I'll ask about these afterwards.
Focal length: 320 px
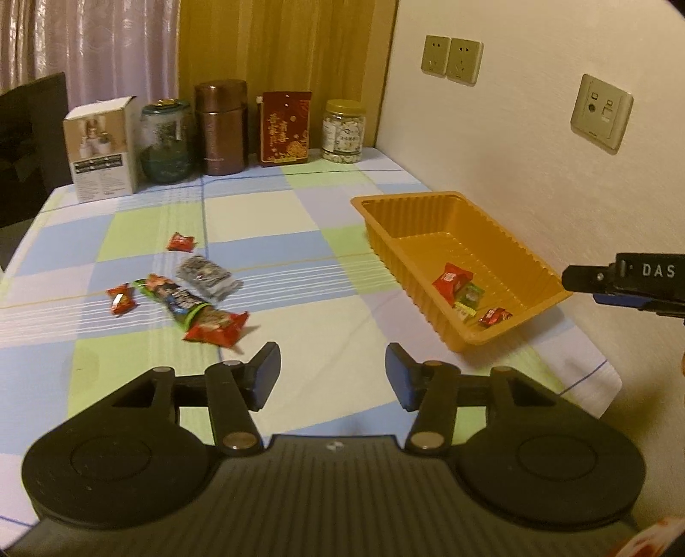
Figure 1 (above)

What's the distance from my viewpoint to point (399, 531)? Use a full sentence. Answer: The range from the camera to point (399, 531) is 37mm.
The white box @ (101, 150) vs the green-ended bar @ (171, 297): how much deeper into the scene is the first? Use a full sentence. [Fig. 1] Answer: Seen from the camera, the white box @ (101, 150) lies further off than the green-ended bar @ (171, 297) by about 123mm.
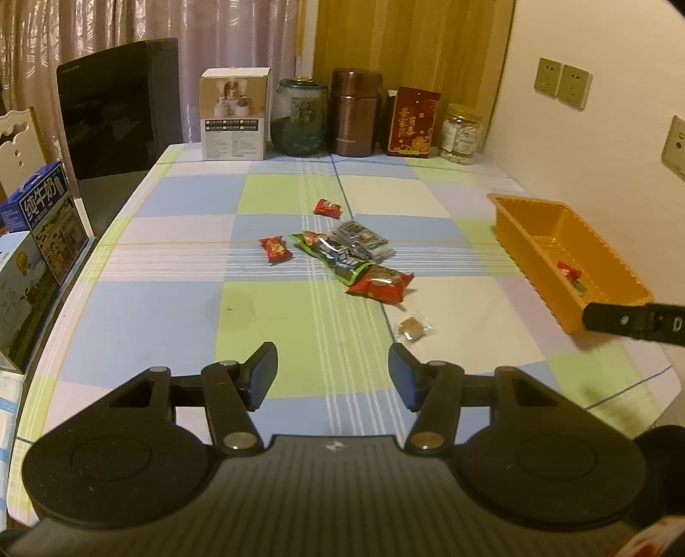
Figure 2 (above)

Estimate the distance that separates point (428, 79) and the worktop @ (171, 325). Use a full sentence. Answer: The actual distance between point (428, 79) and the worktop @ (171, 325) is close to 759mm.
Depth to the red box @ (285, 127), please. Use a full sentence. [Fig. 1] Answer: The estimated depth of the red box @ (285, 127) from the camera is 617mm.
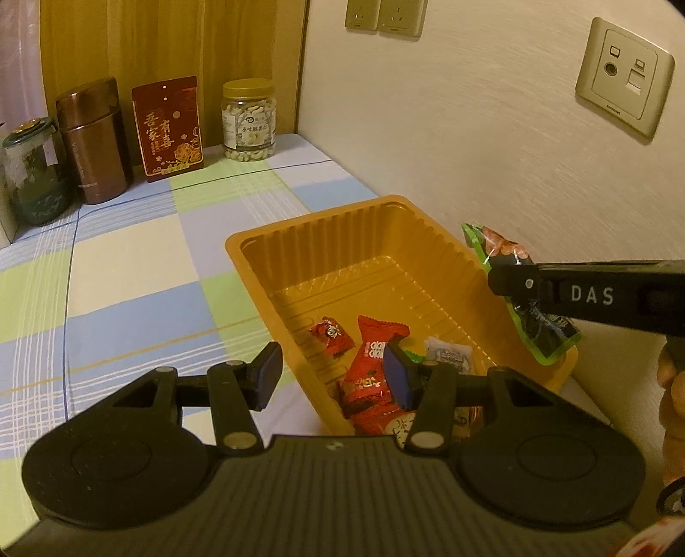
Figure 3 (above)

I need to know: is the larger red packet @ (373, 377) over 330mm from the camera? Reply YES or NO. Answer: NO.
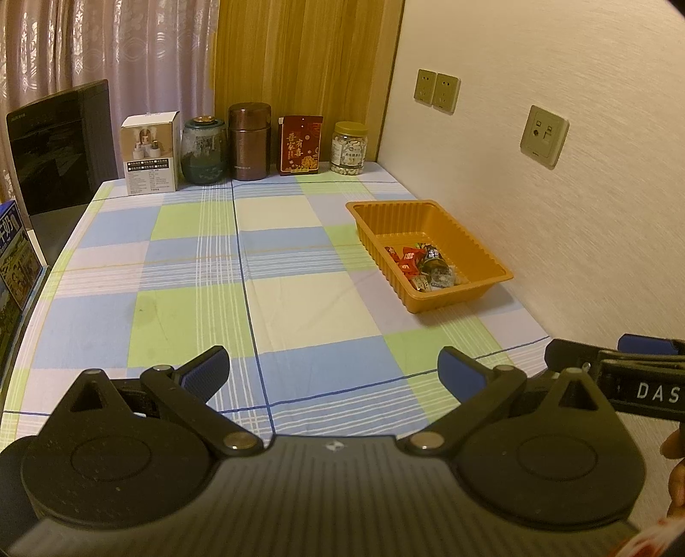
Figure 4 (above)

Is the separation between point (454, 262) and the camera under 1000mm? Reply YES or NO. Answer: YES.
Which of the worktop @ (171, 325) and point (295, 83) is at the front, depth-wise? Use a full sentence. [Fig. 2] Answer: Between the worktop @ (171, 325) and point (295, 83), the one more in the foreground is the worktop @ (171, 325).
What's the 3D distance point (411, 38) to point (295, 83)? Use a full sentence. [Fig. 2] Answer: The 3D distance between point (411, 38) and point (295, 83) comes to 310mm.
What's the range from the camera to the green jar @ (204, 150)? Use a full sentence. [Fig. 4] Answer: The green jar @ (204, 150) has a depth from the camera of 695mm.
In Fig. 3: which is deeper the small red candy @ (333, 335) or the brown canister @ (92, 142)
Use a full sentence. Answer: Ranking the small red candy @ (333, 335) and the brown canister @ (92, 142) by depth, the farther comes out as the brown canister.
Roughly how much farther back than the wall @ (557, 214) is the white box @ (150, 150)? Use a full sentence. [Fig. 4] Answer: From the viewpoint, the white box @ (150, 150) is farther than the wall @ (557, 214) by approximately 193mm.
